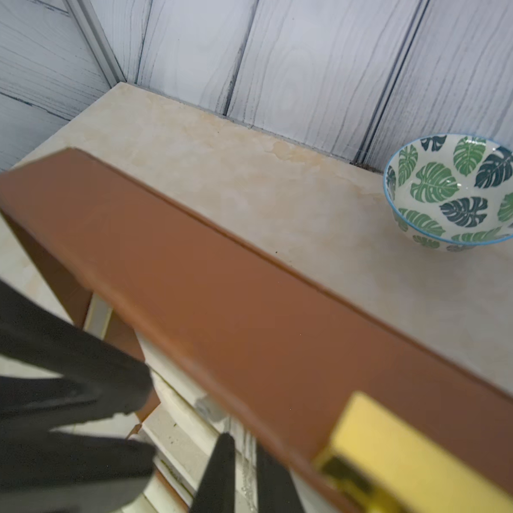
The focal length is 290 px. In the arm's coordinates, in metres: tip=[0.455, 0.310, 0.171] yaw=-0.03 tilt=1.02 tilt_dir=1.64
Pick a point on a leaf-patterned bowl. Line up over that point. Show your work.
Leaf-patterned bowl: at (463, 189)
Spot straight below the gripper: (274, 451)
Gap right in the picture ≈ 0.193 m
Gap up in the picture ≈ 0.204 m
Picture right, in the arm's axes = (cos(yaw), sin(yaw)) = (cos(-0.03), sin(-0.03)) = (1.000, -0.030)
Picture up, in the arm's axes = (-sin(yaw), cos(yaw)) = (0.030, 1.000)
Move = gap right × picture right + gap up × picture up = 0.193 × (1.000, -0.030) + 0.204 × (0.030, 1.000) = (0.199, 0.198) m
Goal = tip + move = (0.455, 0.310) + (0.199, 0.198) = (0.654, 0.508) m
Distance to move = √(0.199² + 0.198²) = 0.281 m
Lined up already (within 0.02 m)? 0.281 ≥ 0.02, so no
